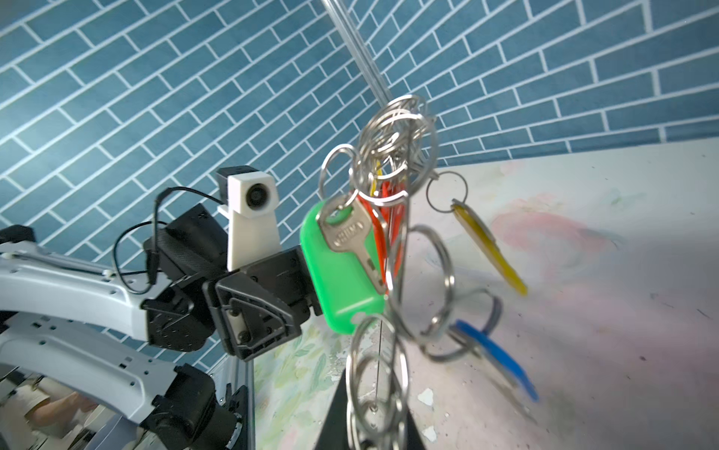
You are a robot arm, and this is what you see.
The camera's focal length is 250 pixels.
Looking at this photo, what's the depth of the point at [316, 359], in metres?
0.465 m.
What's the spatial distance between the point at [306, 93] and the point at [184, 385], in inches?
26.6 in.
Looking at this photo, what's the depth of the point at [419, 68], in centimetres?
62.7 cm.
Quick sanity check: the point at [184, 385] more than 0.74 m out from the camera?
No.
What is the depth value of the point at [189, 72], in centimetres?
59.0 cm.
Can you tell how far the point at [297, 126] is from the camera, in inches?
27.8 in.
